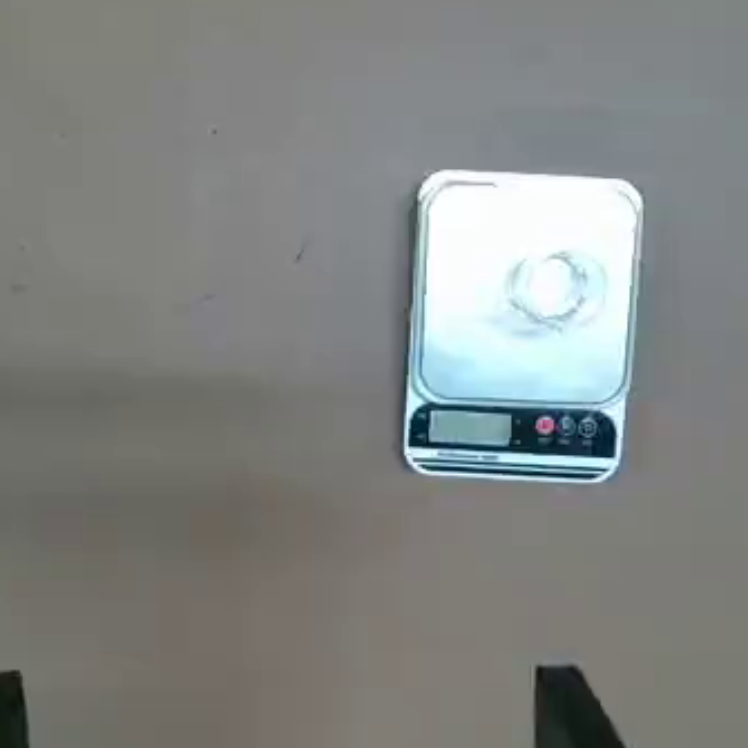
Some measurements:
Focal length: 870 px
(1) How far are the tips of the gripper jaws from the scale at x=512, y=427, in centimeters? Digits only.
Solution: 44.5
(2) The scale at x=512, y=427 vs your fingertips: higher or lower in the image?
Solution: higher
